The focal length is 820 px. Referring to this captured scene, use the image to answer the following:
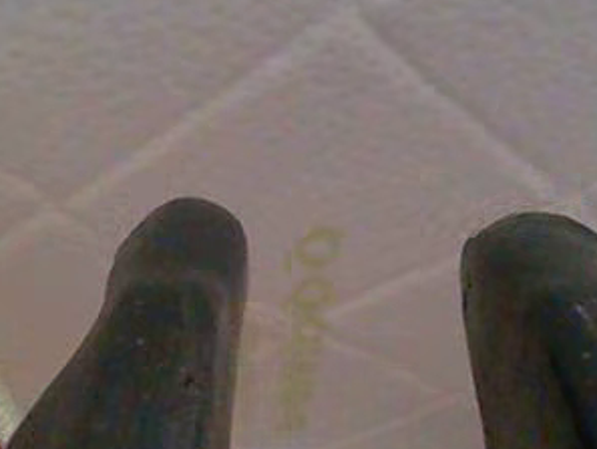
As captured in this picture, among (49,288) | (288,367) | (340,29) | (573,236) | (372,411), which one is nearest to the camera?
(573,236)

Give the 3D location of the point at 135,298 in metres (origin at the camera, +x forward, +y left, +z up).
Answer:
(0.074, 0.015, -0.007)

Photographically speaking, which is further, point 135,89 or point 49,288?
point 49,288

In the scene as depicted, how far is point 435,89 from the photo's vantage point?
0.196 m

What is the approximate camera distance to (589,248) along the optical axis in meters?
0.088

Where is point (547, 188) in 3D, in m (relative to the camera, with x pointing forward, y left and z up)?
(0.236, -0.072, 0.011)

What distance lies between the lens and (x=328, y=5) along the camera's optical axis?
0.559 feet

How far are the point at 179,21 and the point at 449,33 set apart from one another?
0.059 metres

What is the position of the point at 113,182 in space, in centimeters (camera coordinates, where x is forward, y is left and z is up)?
(21.1, 4.8, 1.1)

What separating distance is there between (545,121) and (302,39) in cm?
7.3

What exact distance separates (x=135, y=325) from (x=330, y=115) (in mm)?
135

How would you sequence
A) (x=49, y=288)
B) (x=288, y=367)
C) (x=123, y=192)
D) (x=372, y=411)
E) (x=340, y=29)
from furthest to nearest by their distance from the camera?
(x=372, y=411) → (x=288, y=367) → (x=49, y=288) → (x=123, y=192) → (x=340, y=29)

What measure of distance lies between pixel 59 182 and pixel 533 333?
0.159 meters

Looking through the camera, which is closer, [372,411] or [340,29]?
[340,29]

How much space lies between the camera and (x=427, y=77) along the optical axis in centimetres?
19.2

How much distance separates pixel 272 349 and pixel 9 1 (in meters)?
0.180

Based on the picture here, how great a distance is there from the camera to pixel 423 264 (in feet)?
0.876

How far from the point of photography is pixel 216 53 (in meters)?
0.178

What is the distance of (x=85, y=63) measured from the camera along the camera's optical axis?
177mm

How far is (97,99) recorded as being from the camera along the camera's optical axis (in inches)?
7.33

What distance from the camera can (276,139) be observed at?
0.669ft

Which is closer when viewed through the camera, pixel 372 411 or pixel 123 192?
pixel 123 192

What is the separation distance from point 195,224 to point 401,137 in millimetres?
124
